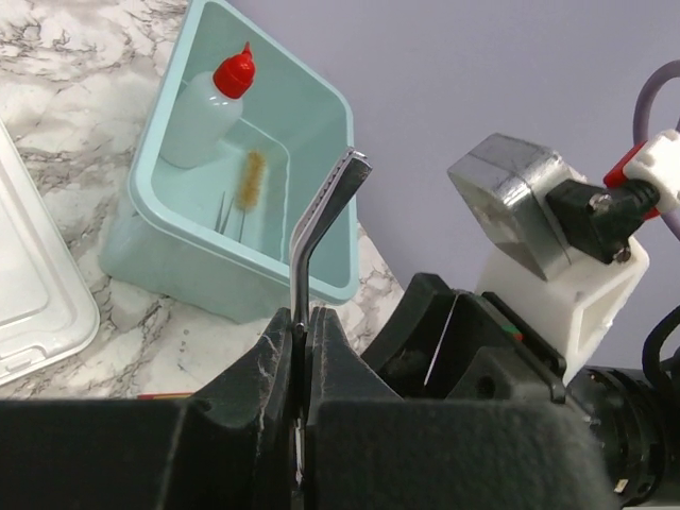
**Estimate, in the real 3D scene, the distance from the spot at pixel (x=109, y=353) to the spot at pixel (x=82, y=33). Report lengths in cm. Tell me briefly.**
Roughly 36.7 cm.

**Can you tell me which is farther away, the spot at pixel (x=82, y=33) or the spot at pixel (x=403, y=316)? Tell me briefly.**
It's the spot at pixel (x=82, y=33).

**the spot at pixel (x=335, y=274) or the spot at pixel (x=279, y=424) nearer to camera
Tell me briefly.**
That would be the spot at pixel (x=279, y=424).

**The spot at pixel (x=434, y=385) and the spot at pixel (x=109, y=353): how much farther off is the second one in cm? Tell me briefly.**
My estimate is 19.3 cm.

